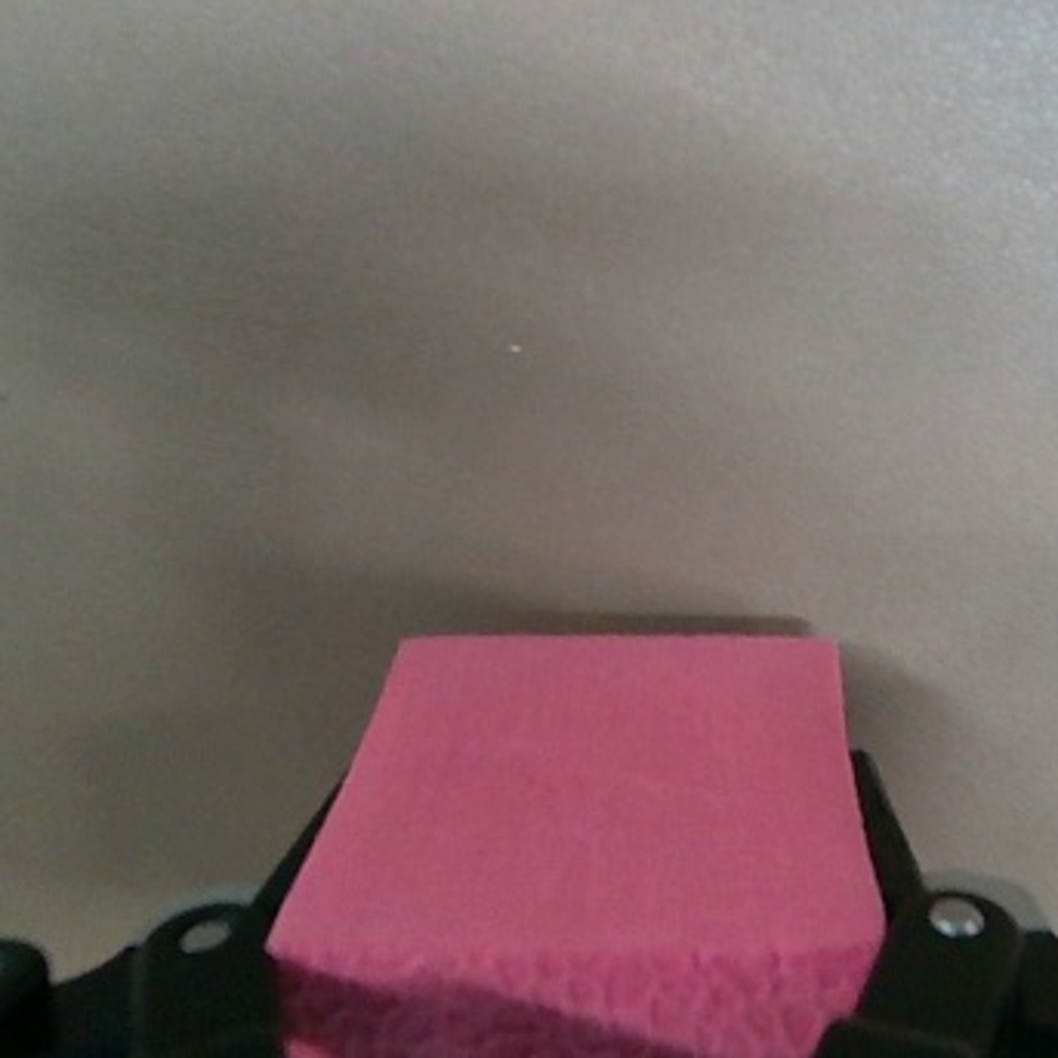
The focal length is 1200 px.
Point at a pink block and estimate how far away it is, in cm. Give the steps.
Pixel: (584, 883)
Endpoints: (303, 871), (868, 871)
Span in pixels = 868 - 303 = 565 px
True span ≈ 5.3 cm
Distance from the camera = focal length × true span / span in pixels = 1200 × 5.3 / 565 = 11.3 cm
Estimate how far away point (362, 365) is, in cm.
16.2
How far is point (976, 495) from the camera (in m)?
0.161
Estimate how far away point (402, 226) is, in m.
0.158
